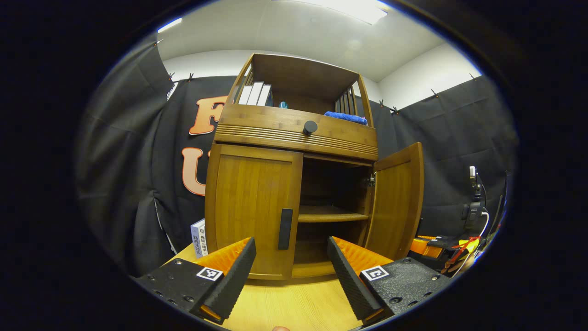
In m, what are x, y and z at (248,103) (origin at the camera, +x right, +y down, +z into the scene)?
(-0.178, -0.270, 0.481)

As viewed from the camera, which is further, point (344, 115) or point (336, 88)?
point (336, 88)

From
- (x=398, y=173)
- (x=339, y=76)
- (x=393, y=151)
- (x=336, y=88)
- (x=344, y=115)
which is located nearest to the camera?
(x=398, y=173)

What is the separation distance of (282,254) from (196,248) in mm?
375

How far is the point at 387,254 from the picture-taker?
29.9 centimetres

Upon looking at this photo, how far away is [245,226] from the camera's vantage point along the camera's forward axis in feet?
1.221

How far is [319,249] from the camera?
2.202 feet

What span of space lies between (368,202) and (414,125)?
94.8cm

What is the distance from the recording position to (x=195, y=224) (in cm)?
44.9

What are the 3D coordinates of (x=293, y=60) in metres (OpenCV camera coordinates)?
(-0.018, -0.590, 0.535)

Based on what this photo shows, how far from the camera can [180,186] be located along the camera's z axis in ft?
2.272

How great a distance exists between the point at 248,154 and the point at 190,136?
608 mm

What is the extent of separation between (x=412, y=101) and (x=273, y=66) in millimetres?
1561

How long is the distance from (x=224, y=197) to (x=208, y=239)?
0.163 m

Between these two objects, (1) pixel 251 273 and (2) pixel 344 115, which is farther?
(2) pixel 344 115

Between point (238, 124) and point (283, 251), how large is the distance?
44.7 cm

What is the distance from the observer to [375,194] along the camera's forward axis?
1.441 ft

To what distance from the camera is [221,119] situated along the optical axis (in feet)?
1.244

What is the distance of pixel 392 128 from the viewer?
102.2 centimetres

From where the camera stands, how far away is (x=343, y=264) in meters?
0.091

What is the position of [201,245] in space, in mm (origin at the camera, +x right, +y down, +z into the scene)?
(-384, 355, 428)

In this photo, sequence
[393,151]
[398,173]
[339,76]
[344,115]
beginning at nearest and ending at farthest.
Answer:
[398,173] < [344,115] < [339,76] < [393,151]

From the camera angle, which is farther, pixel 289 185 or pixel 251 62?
pixel 251 62
